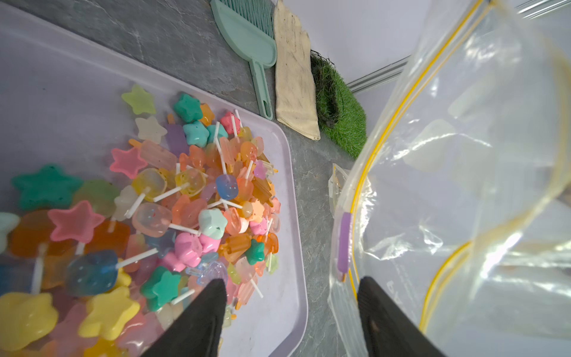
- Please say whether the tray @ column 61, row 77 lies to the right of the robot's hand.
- No.
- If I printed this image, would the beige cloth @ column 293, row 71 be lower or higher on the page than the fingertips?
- The beige cloth @ column 293, row 71 is higher in the image.
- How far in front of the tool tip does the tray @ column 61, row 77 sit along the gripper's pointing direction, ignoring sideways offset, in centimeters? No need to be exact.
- Roughly 7 centimeters.
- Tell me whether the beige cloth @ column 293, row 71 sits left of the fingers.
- No.
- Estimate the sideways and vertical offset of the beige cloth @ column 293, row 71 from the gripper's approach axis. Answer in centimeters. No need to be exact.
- Right by 1 centimeter, up by 8 centimeters.
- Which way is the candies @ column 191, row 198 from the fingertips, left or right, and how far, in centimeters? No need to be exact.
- Left by 8 centimeters.
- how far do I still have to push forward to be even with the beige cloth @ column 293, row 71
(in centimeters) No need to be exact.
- Roughly 35 centimeters.
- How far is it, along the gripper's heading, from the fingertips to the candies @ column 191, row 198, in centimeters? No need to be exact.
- Roughly 7 centimeters.
